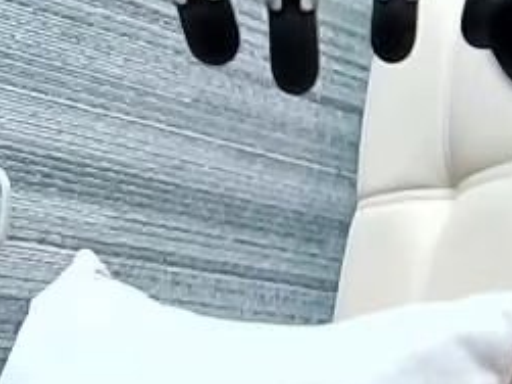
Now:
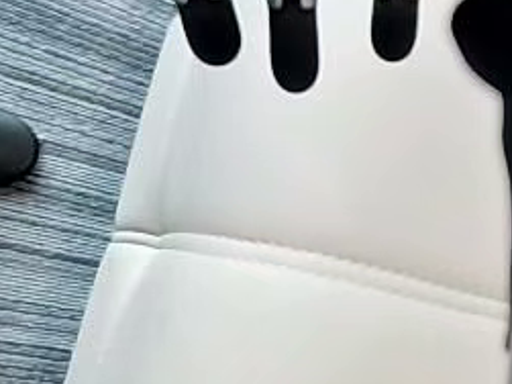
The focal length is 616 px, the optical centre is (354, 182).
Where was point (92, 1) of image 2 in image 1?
[257, 174]
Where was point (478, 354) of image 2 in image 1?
out of view
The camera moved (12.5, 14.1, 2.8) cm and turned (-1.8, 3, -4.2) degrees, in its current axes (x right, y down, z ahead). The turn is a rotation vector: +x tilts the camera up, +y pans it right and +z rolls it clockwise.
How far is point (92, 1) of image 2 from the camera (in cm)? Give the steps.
Match in image 1: (257, 174)
Lens distortion: small
With the camera's turn undone = (257, 174) rotated by (1.8, -3, 4.2) degrees = (225, 146)
Shift in y = 146 - 1 = 145 px
Pixels from centre = 146 - 182 = -36 px
Depth = (focal length * move down - pixels from centre * move ahead) / shift = (616 * 14.1 - (-36) * 2.8) / 145 = (8685.6 - (-100.8)) / 145 = 8786.4 / 145 = 60.6 cm
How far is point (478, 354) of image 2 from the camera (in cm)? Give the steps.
Match in image 1: out of view, so can't triangulate
Depth ~ 28.5 cm
